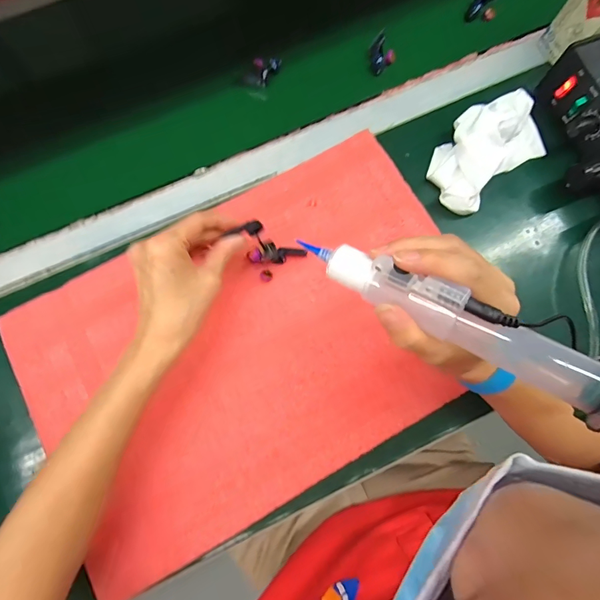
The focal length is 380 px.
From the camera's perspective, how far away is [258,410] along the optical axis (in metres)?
0.337

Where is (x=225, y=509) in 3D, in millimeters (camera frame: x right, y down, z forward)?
(-63, 177, 324)

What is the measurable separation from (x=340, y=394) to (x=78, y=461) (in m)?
0.205

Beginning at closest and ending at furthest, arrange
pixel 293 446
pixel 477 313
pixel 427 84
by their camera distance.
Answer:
pixel 477 313 → pixel 293 446 → pixel 427 84

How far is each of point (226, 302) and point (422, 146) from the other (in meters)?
0.264

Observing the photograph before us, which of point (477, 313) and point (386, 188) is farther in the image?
point (386, 188)

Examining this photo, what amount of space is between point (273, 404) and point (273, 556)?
0.740 feet

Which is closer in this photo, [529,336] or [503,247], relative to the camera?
[529,336]

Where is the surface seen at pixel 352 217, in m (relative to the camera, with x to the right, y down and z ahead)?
(0.052, -0.083, 0.377)

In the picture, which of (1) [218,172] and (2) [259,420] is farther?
(1) [218,172]

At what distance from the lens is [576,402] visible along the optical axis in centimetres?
19.4

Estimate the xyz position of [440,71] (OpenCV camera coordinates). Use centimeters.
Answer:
(15.8, -25.8, 42.3)

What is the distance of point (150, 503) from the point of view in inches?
12.97

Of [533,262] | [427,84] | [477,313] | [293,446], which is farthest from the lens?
[427,84]

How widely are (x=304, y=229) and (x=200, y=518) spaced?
274 mm

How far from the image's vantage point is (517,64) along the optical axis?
421 mm

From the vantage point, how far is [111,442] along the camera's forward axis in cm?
25.4

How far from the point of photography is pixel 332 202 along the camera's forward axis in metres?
0.379

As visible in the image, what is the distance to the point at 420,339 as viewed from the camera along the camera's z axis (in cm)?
21.8

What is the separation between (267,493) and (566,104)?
1.539ft

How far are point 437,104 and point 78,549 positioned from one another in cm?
50.1

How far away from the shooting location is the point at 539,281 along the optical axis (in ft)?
1.246

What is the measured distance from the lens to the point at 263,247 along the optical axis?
321mm
